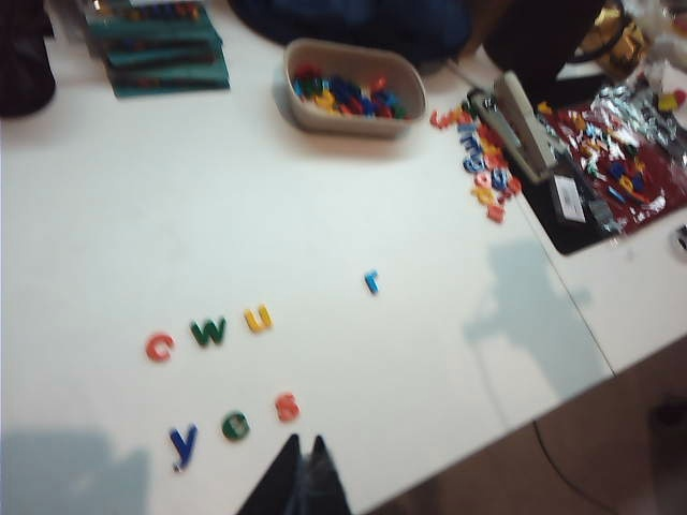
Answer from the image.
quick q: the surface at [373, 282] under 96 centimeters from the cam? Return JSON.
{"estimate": true}
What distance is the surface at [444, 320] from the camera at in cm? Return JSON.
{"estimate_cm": 57}
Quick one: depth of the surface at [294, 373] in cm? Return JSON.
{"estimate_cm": 48}
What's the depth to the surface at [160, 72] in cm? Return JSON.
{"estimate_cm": 55}
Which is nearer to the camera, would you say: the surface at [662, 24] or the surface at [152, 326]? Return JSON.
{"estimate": "surface at [152, 326]"}
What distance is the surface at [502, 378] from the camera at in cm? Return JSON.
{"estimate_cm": 56}
